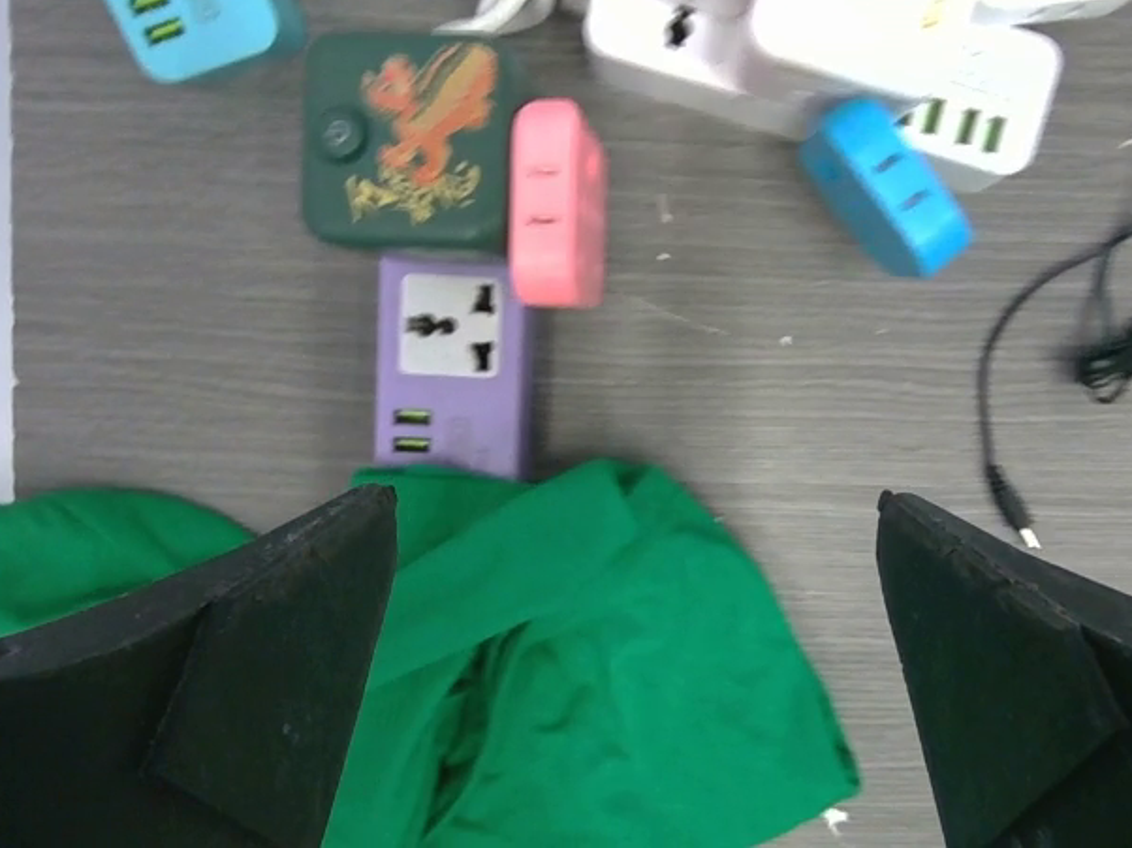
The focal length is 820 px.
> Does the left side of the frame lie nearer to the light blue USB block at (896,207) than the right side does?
no
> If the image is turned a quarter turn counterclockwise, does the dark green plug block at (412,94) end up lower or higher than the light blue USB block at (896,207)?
lower
